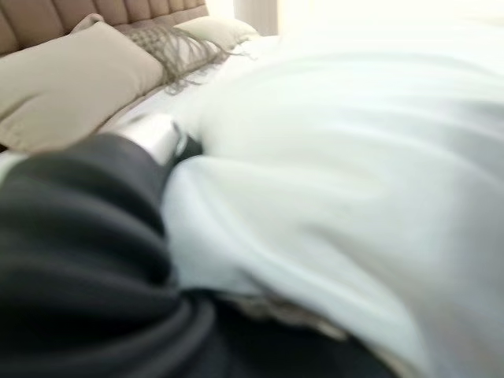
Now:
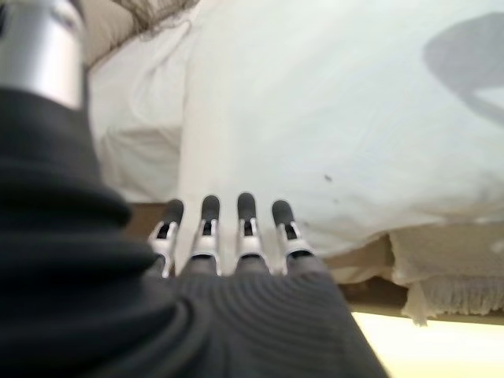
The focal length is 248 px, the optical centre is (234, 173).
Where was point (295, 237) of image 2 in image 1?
moved
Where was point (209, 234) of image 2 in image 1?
out of view
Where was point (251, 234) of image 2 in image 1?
out of view
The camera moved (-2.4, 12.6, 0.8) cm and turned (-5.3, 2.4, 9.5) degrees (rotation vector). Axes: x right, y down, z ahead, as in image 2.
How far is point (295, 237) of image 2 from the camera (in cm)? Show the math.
Match in image 1: it moved, so can't triangulate
Estimated depth ≈ 11.7 cm
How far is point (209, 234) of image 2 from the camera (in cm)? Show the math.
Match in image 1: out of view, so can't triangulate
Estimated depth ≈ 14.5 cm
